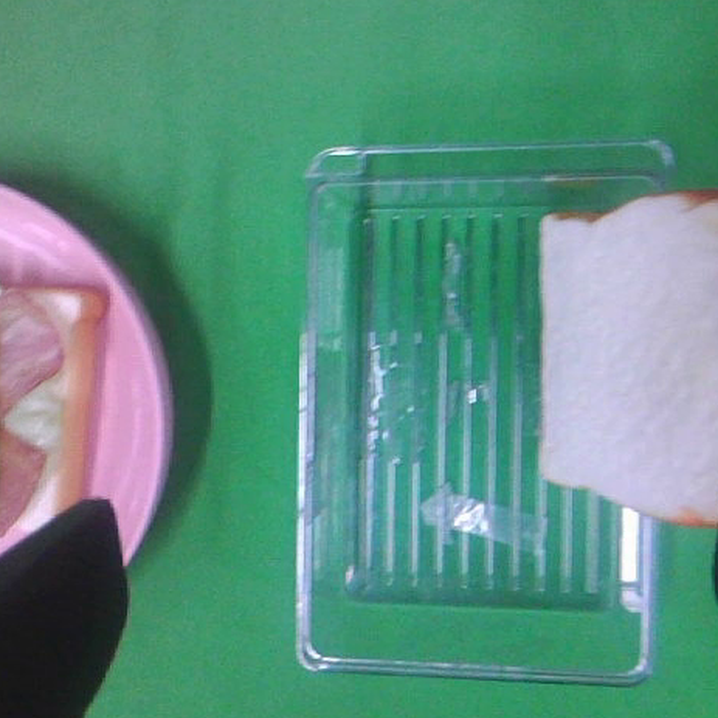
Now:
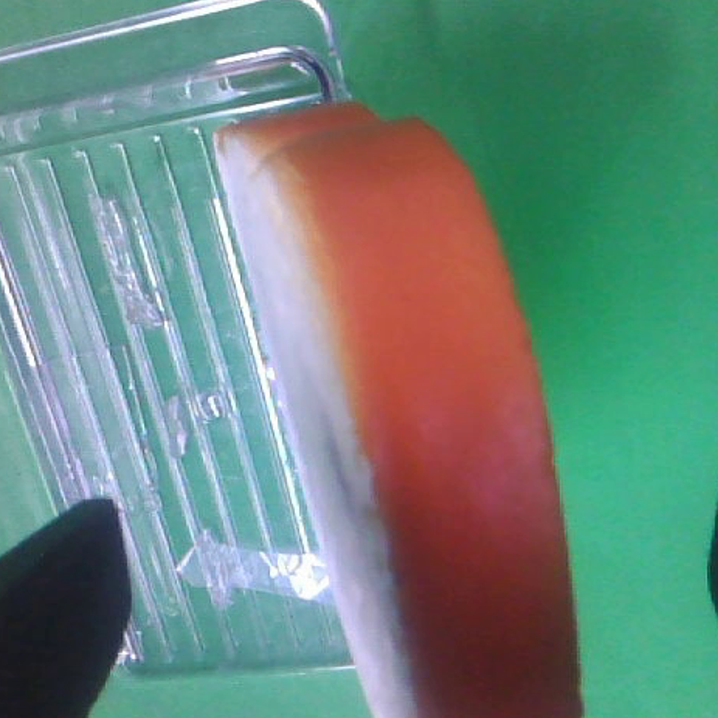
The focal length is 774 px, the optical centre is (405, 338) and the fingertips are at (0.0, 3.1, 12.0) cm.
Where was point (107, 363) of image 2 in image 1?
[417, 352]
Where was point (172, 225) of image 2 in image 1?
[489, 271]
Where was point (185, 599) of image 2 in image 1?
[417, 534]
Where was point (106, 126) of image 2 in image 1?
[468, 202]
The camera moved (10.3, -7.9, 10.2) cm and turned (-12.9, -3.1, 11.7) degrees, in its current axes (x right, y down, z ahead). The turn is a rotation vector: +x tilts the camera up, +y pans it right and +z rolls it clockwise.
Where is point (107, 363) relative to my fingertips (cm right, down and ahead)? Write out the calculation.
Match in image 1: (417, 352)
Lens distortion: small
Corrected for the turn = (417, 352) rotated by (12.9, 3.1, -11.7) degrees = (444, 169)
Parallax in x = 444 - 107 = 337 px
Pixels from centre = 444 - 405 = 39 px
Depth = (focal length * move right - pixels from centre * move ahead) / parallax = (774 * 10.3 - 39 * 10.2) / 337 = (7972.2 - 397.8) / 337 = 7574.4 / 337 = 22.5 cm
Right of the camera = (x - centre x) * depth / focal length = (107 - 405) * 22.5 / 774 = -8.7 cm
Down from the camera = (y - centre y) * depth / focal length = (363 - 338) * 22.5 / 774 = 0.7 cm
Offset = (right, down, depth) - fingertips = (-8.7, 0.7, 22.5) - (0.0, 3.1, 12.0) = (-8.7, -2.4, 10.5) cm
Would the fingertips close on that exact spot? no
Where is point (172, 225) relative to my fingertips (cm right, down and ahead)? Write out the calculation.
Match in image 1: (489, 271)
Lens distortion: small
Corrected for the turn = (489, 271) rotated by (12.9, 3.1, -11.7) degrees = (502, 67)
Parallax in x = 502 - 172 = 330 px
Pixels from centre = 502 - 405 = 97 px
Depth = (focal length * move right - pixels from centre * move ahead) / parallax = (774 * 10.3 - 97 * 10.2) / 330 = (7972.2 - 989.4) / 330 = 6982.8 / 330 = 21.2 cm
Right of the camera = (x - centre x) * depth / focal length = (172 - 405) * 21.2 / 774 = -6.4 cm
Down from the camera = (y - centre y) * depth / focal length = (225 - 338) * 21.2 / 774 = -3.1 cm
Offset = (right, down, depth) - fingertips = (-6.4, -3.1, 21.2) - (0.0, 3.1, 12.0) = (-6.4, -6.2, 9.2) cm
Would the fingertips close on that exact spot? no
